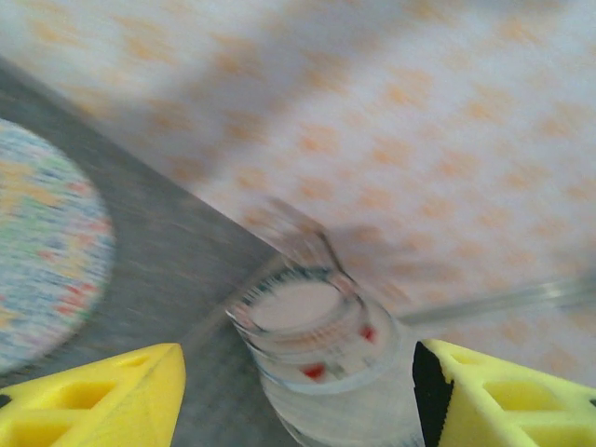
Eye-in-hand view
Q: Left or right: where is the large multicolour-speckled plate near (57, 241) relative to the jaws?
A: left
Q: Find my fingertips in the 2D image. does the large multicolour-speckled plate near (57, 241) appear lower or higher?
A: higher
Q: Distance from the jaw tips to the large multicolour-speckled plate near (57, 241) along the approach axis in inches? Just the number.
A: 10.2
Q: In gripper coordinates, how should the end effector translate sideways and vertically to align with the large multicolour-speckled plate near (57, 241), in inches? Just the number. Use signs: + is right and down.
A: [-9.8, 4.3]
